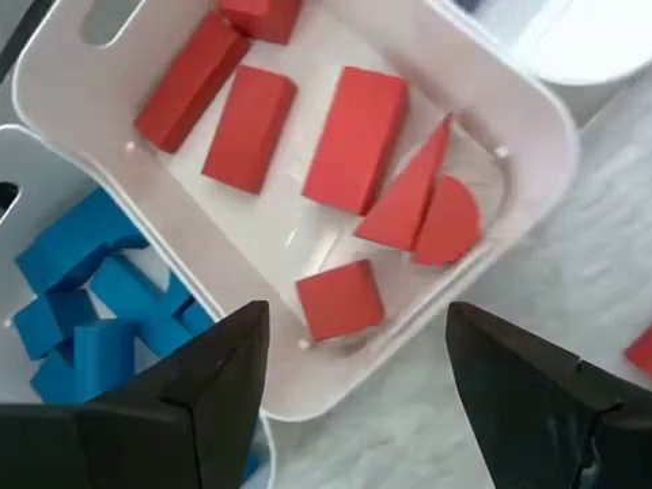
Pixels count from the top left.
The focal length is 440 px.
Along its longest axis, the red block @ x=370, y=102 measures 6 centimetres.
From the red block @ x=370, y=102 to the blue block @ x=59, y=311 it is 20 centimetres.
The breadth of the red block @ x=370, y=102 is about 3 centimetres.
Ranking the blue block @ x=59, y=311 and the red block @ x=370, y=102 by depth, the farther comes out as the blue block.
